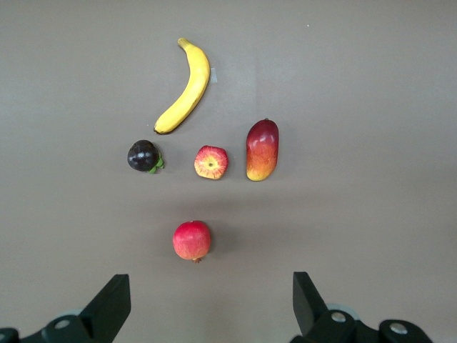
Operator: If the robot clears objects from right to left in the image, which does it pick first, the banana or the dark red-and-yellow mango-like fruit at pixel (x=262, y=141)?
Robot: the dark red-and-yellow mango-like fruit
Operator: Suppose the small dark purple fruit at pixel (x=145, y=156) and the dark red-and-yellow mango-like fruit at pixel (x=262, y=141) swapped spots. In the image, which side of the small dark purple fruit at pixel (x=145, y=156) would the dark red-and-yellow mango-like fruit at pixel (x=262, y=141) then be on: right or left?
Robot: left
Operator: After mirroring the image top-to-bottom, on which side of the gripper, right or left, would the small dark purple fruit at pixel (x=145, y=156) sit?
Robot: left
